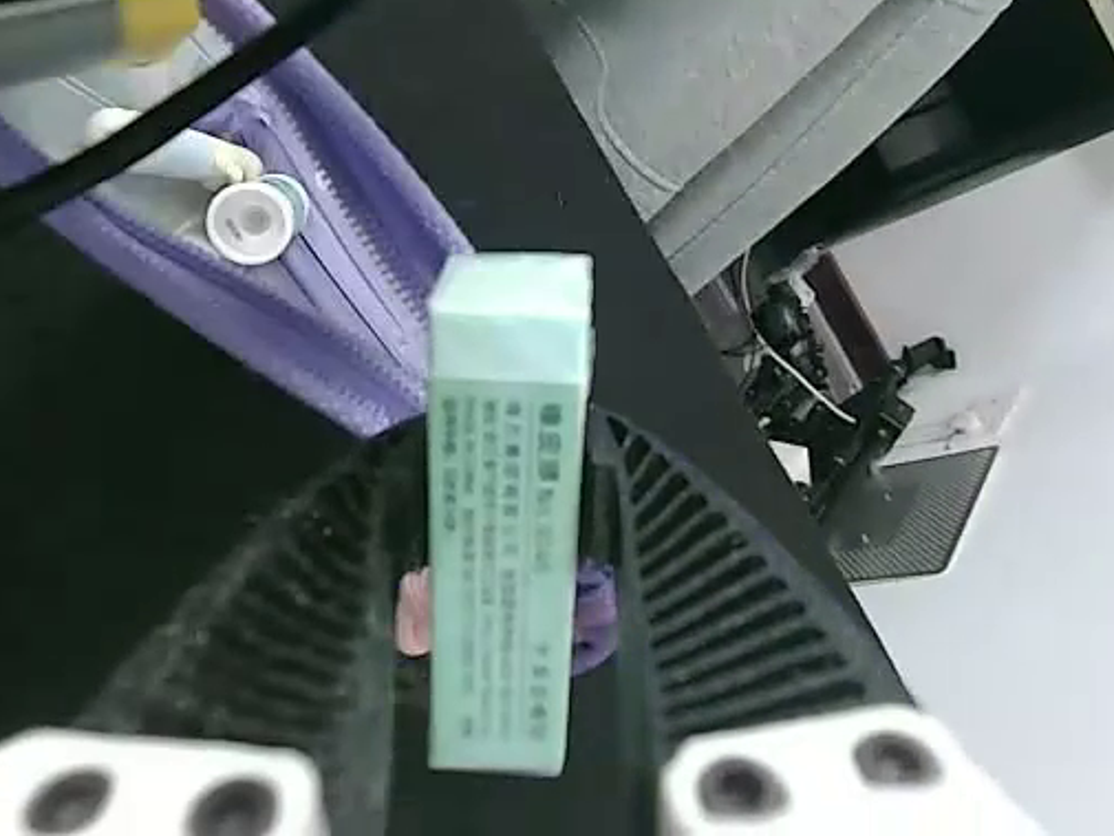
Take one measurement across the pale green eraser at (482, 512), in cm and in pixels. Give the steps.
Actual size ~ 1.8 cm
Edge pixels: (429, 511), (579, 514)
Size in pixels = sqrt((579 - 429)**2 + (514 - 511)**2) = 150 px
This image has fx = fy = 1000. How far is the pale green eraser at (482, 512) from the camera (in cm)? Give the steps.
Depth = focal length * actual size / size in pixels = 1000 * 1.8 / 150 = 12.0 cm
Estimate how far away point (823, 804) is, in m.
0.08
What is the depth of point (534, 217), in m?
0.41
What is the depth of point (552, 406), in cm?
12.0
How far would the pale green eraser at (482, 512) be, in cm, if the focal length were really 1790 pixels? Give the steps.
Depth = focal length * actual size / size in pixels = 1790 * 1.8 / 150 = 21.5 cm
